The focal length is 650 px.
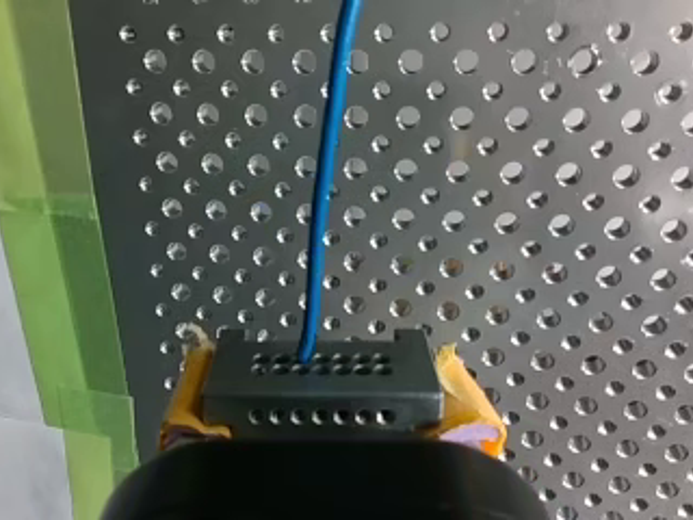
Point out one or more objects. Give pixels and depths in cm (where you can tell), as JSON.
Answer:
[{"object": "green tape", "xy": [31, 217], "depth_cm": 29.2}, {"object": "blue cable", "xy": [325, 196]}, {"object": "grey metal table", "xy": [553, 217], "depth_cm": 25.8}]

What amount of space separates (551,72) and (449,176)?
0.051 metres

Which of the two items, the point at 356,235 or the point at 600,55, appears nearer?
the point at 600,55

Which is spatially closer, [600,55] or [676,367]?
[600,55]

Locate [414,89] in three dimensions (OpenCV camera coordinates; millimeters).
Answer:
(25, -63, 247)

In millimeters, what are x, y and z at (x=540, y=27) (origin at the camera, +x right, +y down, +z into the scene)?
(67, -81, 234)

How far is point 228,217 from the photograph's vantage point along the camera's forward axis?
0.277m

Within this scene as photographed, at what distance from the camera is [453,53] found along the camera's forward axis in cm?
24.1

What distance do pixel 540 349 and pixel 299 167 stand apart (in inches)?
4.97

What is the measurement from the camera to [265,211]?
0.276 meters

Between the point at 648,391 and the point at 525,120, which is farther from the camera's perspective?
the point at 648,391

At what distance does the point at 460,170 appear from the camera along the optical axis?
0.847 ft

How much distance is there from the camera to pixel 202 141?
26.6 centimetres

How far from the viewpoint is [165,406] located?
32.0 centimetres

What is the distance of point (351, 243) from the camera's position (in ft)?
0.895

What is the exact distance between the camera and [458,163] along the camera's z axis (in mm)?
257

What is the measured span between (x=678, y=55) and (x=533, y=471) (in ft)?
0.602

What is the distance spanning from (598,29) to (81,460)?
0.315 meters
